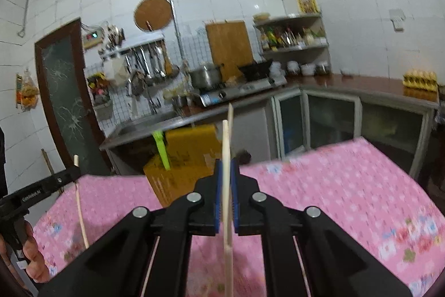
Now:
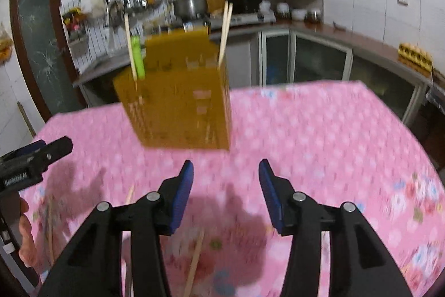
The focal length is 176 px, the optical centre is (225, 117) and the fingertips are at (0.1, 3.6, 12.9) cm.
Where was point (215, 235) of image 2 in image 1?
[221, 280]
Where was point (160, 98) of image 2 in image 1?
[181, 185]
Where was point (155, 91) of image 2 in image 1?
[178, 180]
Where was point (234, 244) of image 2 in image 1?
[236, 288]
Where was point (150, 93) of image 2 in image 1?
[174, 181]
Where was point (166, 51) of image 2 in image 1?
[183, 145]
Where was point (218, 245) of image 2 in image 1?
[223, 288]
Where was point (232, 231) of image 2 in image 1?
[235, 279]
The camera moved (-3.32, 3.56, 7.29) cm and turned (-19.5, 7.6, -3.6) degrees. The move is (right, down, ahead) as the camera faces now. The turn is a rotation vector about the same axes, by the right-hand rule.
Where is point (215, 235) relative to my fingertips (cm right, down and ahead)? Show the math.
Same point in image 1: (221, 280)
Lens distortion: too large to triangulate
Estimated depth ≈ 15.9 cm
Right of the camera ≈ -1.1 cm
Down from the camera ≈ 12.7 cm
Offset = (right, down, depth) − fingertips = (-1.1, 12.7, 15.9) − (0.1, 3.6, 12.9) = (-1.2, 9.1, 3.0) cm
Is that point where the fingertips would close? no
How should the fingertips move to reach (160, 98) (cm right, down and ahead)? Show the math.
Same point in image 1: (181, 185)
Lens distortion: too large to triangulate
Estimated depth ≈ 21.3 cm
Right of the camera ≈ -8.2 cm
Down from the camera ≈ -2.4 cm
Offset = (right, down, depth) − fingertips = (-8.2, -2.4, 21.3) − (0.1, 3.6, 12.9) = (-8.3, -6.0, 8.4) cm
Is that point where the fingertips would close? no
